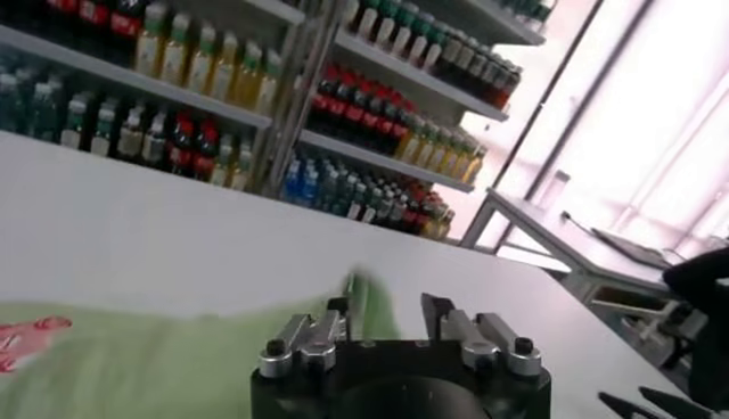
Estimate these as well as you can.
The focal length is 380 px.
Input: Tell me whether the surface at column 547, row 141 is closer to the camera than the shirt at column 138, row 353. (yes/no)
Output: no
